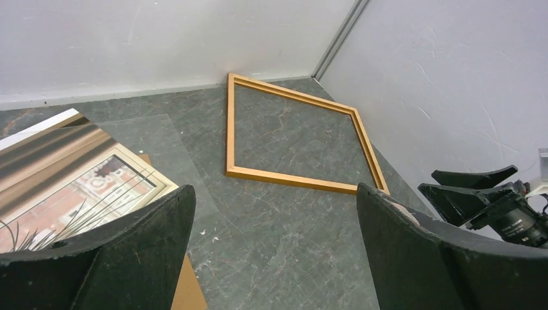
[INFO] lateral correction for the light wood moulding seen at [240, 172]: Left.
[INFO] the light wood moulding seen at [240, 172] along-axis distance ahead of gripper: 26.5 cm.
